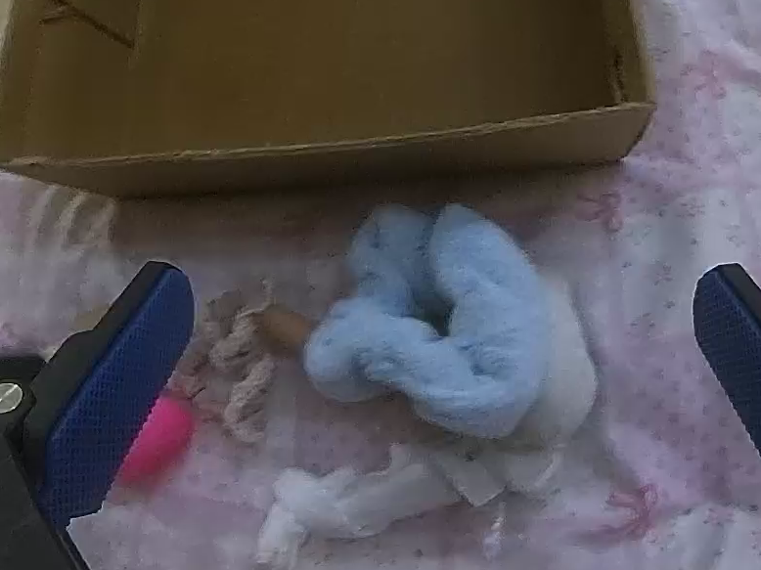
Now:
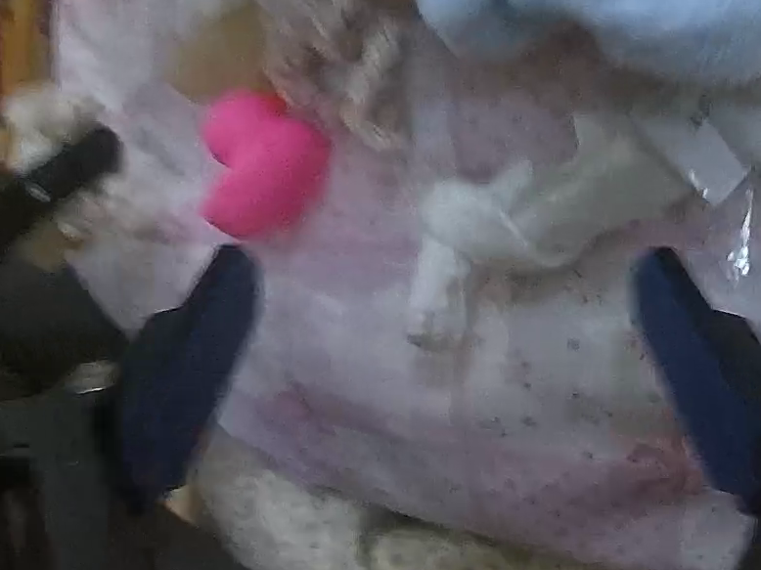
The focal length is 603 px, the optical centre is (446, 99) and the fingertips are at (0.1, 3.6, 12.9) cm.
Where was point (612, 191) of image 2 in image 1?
[409, 493]
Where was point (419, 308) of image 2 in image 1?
[267, 548]
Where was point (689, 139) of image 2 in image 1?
[463, 467]
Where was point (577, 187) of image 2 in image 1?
[385, 487]
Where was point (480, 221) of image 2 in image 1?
[316, 499]
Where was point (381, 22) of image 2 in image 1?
[264, 357]
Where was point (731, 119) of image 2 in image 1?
[492, 458]
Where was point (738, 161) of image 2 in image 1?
[494, 483]
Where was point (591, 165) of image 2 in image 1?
[396, 476]
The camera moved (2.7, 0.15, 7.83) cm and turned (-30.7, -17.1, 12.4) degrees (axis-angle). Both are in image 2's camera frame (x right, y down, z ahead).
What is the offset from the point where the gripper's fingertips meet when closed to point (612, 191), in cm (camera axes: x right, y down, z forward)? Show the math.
Match in image 1: (409, 493)
Lens distortion: too large to triangulate
Estimated depth ~ 12.8 cm
Right of the camera ~ 3.7 cm
Down from the camera ~ 2.0 cm
From the fingertips = (right, down, depth) - fingertips = (3.7, 2.0, 12.8) - (0.1, 3.6, 12.9) = (3.6, -1.6, -0.1) cm
Would the fingertips close on that exact spot? maybe
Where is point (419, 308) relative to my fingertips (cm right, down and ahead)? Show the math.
Match in image 1: (267, 548)
Lens distortion: too large to triangulate
Estimated depth ~ 14.4 cm
Right of the camera ~ -0.7 cm
Down from the camera ~ 5.2 cm
From the fingertips = (right, down, depth) - fingertips = (-0.7, 5.2, 14.4) - (0.1, 3.6, 12.9) = (-0.8, 1.6, 1.5) cm
Would the fingertips close on that exact spot? no
